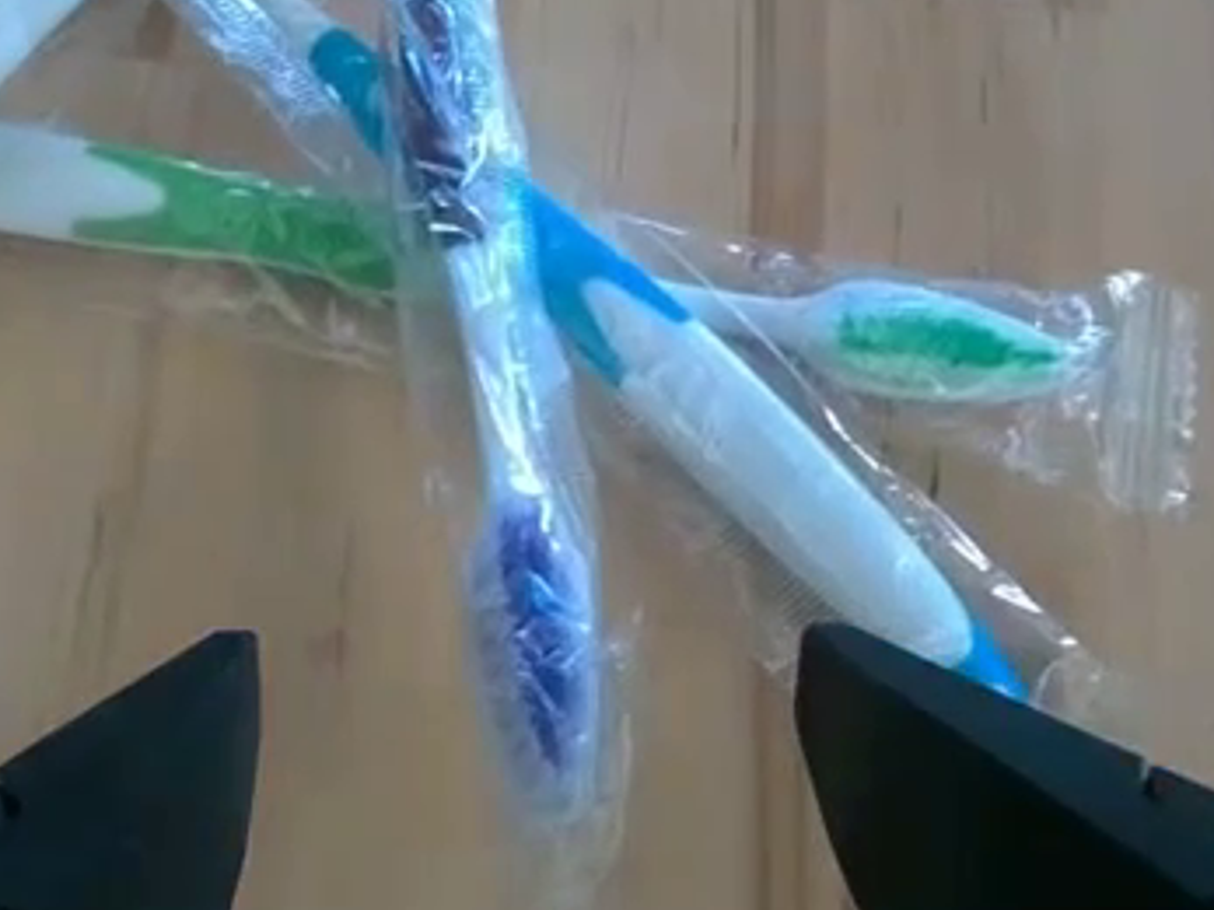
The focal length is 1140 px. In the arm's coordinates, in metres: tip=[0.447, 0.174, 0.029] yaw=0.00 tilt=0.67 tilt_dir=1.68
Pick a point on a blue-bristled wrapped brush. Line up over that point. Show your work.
Blue-bristled wrapped brush: pixel (491, 369)
Where the gripper would land: (550, 696)
Offset right in the picture ≈ -0.006 m
Offset up in the picture ≈ 0.035 m
Picture right, in the arm's axes = (cos(yaw), sin(yaw)) = (cos(0.00), sin(0.00)) = (1.000, 0.000)
Picture up, in the arm's axes = (-sin(yaw), cos(yaw)) = (0.000, 1.000)
Move = offset right × picture right + offset up × picture up = -0.006 × (1.000, 0.000) + 0.035 × (0.000, 1.000) = (-0.006, 0.035) m
Target = tip + move = (0.447, 0.174) + (-0.006, 0.035) = (0.441, 0.209) m
Length of the move = √((-0.006)² + 0.035²) = 0.036 m
Lined up before the move (within 0.02 m)? 0.036 ≥ 0.02, so no
